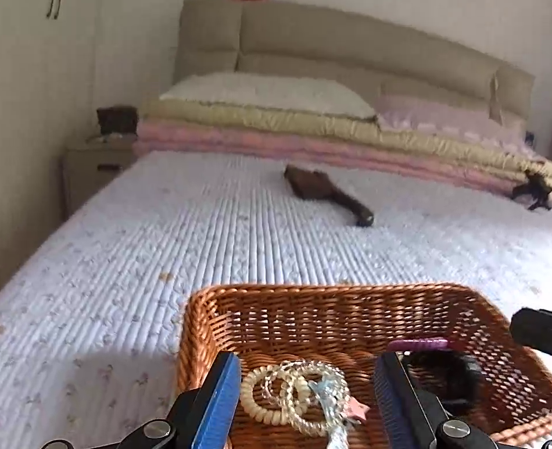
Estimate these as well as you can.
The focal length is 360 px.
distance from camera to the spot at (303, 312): 31 centimetres
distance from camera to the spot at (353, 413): 22 centimetres
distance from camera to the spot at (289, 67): 152 centimetres
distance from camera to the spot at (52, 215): 144 centimetres
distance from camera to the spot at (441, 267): 52 centimetres
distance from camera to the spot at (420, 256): 54 centimetres
